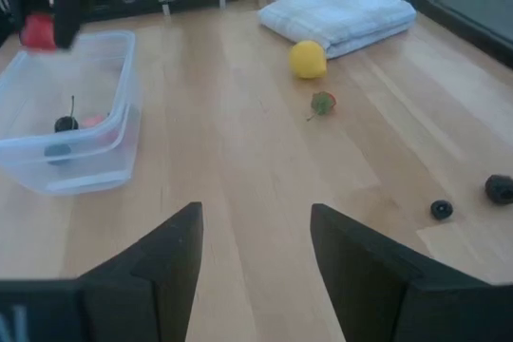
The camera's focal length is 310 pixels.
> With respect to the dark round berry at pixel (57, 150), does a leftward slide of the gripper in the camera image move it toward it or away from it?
Toward it
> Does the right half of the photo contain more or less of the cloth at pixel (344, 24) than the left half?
More
